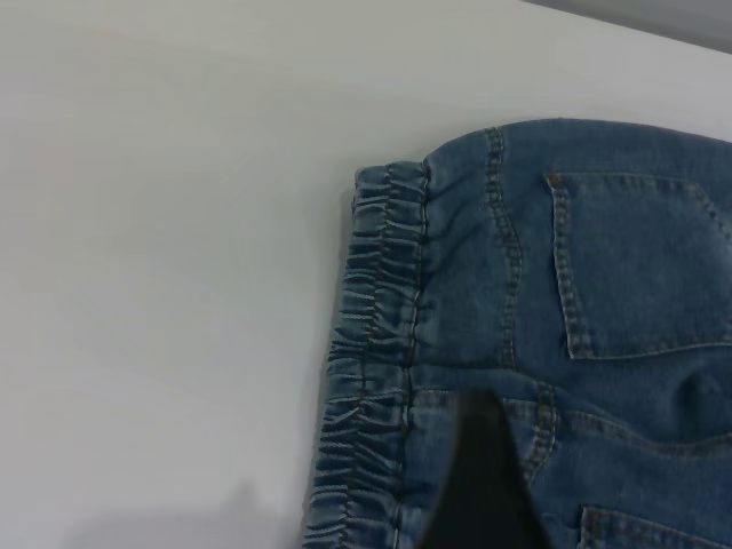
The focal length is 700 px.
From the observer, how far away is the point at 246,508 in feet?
1.123

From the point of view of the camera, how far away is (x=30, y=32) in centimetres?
40.2

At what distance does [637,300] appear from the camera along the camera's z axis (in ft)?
1.342

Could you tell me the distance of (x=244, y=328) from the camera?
0.370 metres

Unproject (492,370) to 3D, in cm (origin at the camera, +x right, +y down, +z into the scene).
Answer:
(6.1, 4.5, 36.0)

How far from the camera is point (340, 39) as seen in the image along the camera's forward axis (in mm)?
452

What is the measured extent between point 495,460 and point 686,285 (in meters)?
0.363

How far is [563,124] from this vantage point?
43.7 centimetres

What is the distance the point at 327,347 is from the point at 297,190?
0.312 ft

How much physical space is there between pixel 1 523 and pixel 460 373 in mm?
222

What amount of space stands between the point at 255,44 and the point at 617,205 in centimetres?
24.3

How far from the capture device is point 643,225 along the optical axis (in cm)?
43.0

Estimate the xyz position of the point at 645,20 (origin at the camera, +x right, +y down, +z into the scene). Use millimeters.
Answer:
(215, -209, 561)

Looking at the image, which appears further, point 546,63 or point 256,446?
point 546,63

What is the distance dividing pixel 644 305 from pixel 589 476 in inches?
4.30

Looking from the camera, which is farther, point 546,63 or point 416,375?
point 546,63

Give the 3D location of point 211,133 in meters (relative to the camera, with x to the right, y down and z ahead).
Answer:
(-0.094, -0.087, 0.405)

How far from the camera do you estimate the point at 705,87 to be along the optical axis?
51.4 centimetres

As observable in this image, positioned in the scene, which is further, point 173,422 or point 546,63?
point 546,63

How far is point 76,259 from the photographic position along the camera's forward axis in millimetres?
362

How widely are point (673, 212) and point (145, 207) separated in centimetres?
31.5
